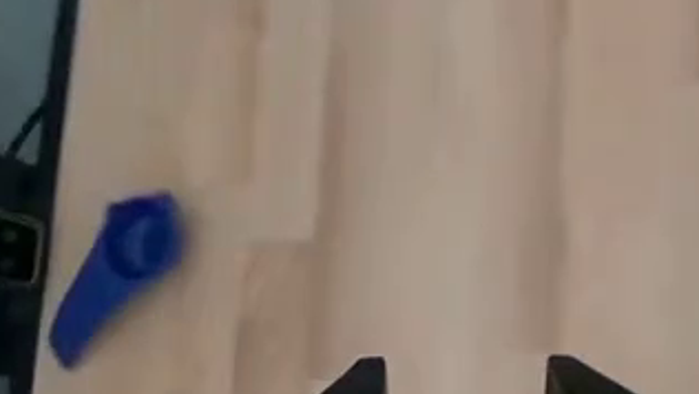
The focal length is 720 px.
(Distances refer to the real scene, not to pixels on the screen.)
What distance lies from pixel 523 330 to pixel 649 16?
17.5 cm

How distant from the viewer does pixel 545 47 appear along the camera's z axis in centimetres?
38.8

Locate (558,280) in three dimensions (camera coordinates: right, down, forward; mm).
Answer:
(107, 42, 356)

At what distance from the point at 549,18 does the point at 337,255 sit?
175 mm

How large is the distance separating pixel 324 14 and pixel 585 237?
0.689ft

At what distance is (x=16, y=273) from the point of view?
0.47 meters

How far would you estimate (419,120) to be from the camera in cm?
40.8

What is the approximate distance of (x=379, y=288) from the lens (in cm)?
39.4

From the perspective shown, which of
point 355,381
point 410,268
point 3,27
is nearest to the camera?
point 355,381

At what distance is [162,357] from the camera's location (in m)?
0.44

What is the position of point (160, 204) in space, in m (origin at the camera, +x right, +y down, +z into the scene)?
(-0.112, 0.006, 0.441)

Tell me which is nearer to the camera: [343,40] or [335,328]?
[335,328]

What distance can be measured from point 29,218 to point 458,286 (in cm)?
29.4

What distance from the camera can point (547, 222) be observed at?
1.198 ft

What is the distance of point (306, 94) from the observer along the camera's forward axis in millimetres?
442

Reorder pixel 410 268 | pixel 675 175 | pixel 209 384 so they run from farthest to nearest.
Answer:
pixel 209 384
pixel 410 268
pixel 675 175

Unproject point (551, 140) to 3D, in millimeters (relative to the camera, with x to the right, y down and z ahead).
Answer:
(107, -29, 374)

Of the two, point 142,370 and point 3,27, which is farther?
point 3,27

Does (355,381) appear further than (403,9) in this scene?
No

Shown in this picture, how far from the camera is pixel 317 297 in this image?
1.339 ft

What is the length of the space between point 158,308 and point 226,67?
0.518ft

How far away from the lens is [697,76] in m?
0.35

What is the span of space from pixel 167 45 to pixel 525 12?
0.779ft
